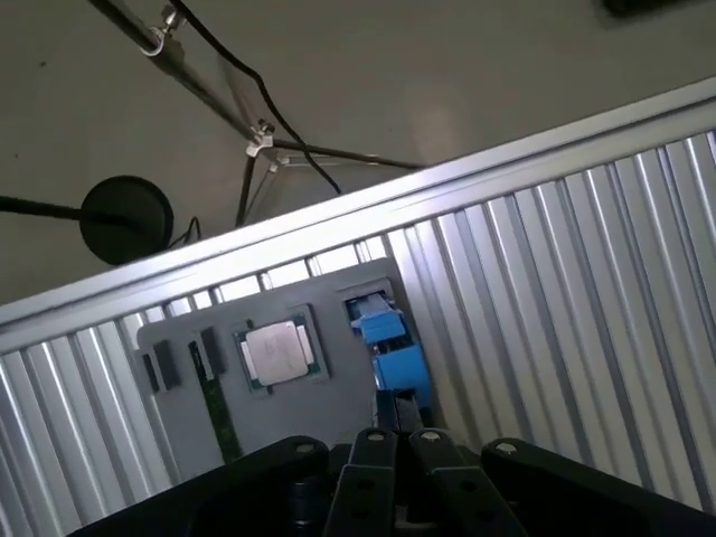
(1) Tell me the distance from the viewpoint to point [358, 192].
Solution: 13.3 in, roughly.
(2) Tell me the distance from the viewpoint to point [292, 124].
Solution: 45.4 in, roughly.
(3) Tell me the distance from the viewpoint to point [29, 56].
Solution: 45.3 in, roughly.
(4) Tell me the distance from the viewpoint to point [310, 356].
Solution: 12.7 in, roughly.
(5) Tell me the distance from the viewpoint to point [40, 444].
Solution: 13.7 in, roughly.
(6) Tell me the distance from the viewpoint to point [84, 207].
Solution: 45.5 in, roughly.
